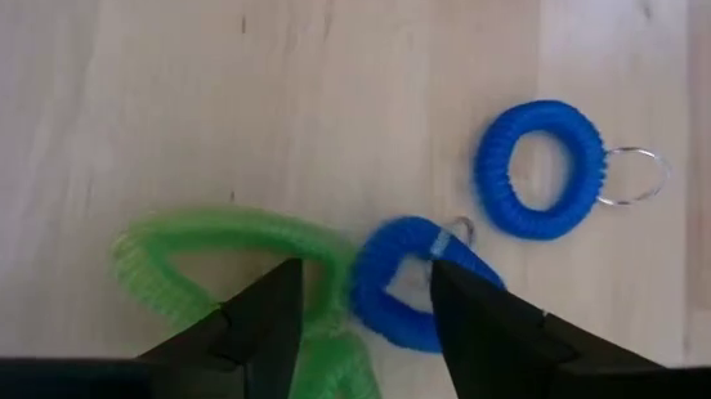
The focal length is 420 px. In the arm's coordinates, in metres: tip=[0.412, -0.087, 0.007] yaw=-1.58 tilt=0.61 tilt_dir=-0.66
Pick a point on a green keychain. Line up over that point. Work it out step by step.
Green keychain: at (334, 371)
Going straight down, the gripper lands at: (362, 279)
Error right in the image ≈ -0.008 m
Error up in the image ≈ -0.023 m
Image right, in the arm's axes = (cos(yaw), sin(yaw)) = (cos(-1.58), sin(-1.58)) = (-0.009, -1.000)
Image up, in the arm's axes = (-sin(yaw), cos(yaw)) = (1.000, -0.009)
Move = error right × image right + error up × image up = -0.008 × (-0.009, -1.000) + (-0.023) × (1.000, -0.009) = (-0.023, 0.008) m
Goal = tip + move = (0.412, -0.087) + (-0.023, 0.008) = (0.389, -0.079) m
Length of the move = √((-0.023)² + 0.008²) = 0.024 m
Lined up before the move (within 0.02 m)? 0.024 ≥ 0.02, so no
